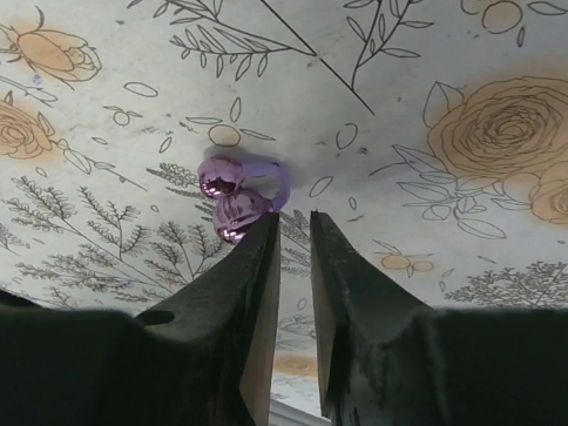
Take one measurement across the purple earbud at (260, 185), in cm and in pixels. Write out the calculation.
Actual size: about 2.2 cm
Edges: (217, 202), (287, 176)
Size in the image = sqrt((287 - 217)^2 + (202 - 176)^2) = 75 px
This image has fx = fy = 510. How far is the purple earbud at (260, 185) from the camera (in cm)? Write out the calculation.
Distance = focal length * actual size / size in the image = 510 * 2.2 / 75 = 15.0 cm
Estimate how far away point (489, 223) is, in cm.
16.8
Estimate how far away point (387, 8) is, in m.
0.11
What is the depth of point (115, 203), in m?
0.17
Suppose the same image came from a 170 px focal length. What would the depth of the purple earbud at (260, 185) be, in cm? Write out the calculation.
Distance = focal length * actual size / size in the image = 170 * 2.2 / 75 = 5.0 cm
